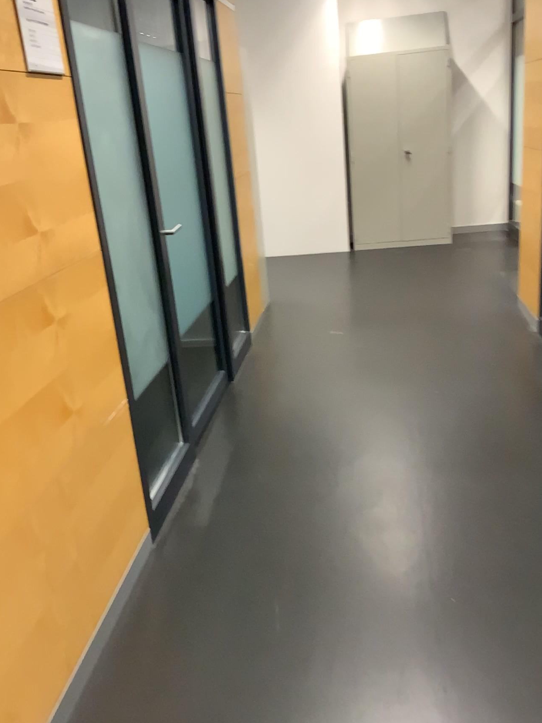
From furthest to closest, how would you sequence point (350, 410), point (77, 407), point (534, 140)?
point (534, 140)
point (350, 410)
point (77, 407)

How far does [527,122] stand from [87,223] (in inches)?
118

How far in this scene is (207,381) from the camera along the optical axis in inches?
135

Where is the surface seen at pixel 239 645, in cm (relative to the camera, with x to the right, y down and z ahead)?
(-9, 81, 194)

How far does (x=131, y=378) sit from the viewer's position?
2.30 m

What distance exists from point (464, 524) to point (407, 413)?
93cm

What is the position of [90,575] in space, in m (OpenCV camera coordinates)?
(-0.52, 0.62, 1.95)

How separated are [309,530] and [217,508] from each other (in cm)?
40

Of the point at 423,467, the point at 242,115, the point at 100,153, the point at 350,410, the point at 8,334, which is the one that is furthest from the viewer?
the point at 242,115

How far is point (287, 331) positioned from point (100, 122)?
263 centimetres

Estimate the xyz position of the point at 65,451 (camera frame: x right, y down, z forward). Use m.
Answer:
(-0.55, 0.24, 1.79)

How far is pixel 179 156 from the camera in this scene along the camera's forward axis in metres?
3.45

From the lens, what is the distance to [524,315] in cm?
443

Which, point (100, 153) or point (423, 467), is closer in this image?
point (100, 153)

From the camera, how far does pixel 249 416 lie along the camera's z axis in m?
3.40

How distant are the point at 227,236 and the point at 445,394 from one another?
1.65 metres

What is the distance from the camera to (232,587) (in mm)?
2185

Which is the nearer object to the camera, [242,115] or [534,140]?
[534,140]

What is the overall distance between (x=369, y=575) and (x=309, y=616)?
0.27 meters

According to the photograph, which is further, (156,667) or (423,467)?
(423,467)

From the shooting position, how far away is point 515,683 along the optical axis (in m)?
1.74

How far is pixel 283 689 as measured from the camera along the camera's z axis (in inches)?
70.3

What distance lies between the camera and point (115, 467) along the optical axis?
7.09 ft
